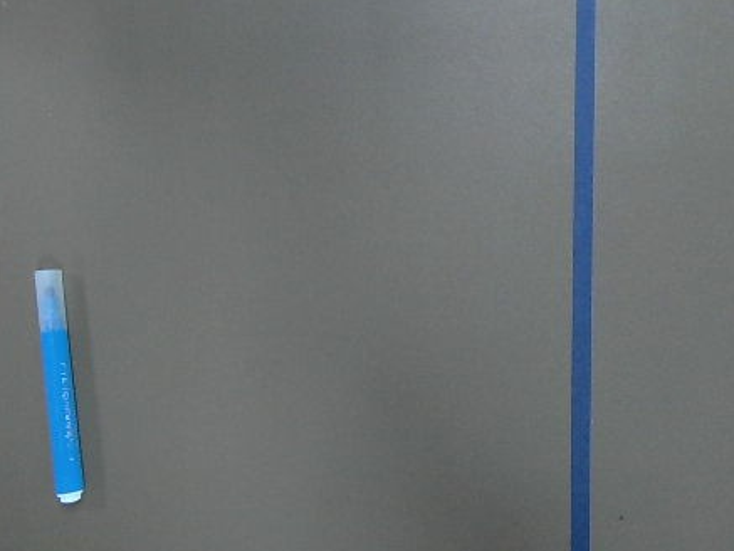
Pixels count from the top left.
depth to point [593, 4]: 42.9 cm
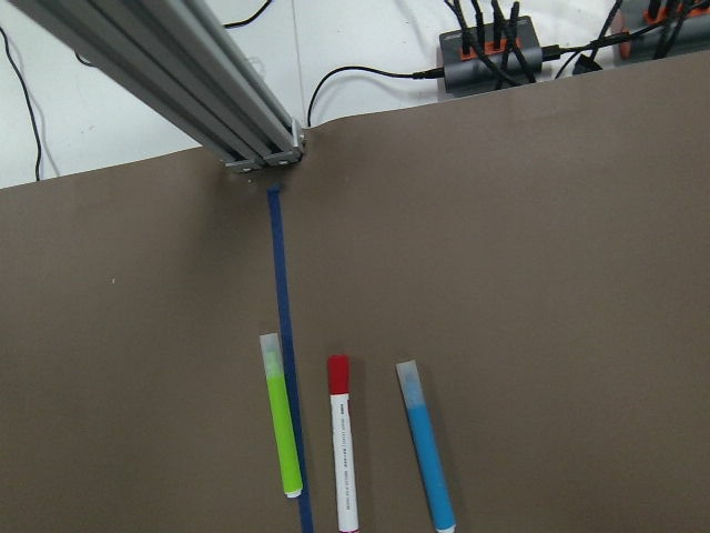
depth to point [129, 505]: 45.7 cm
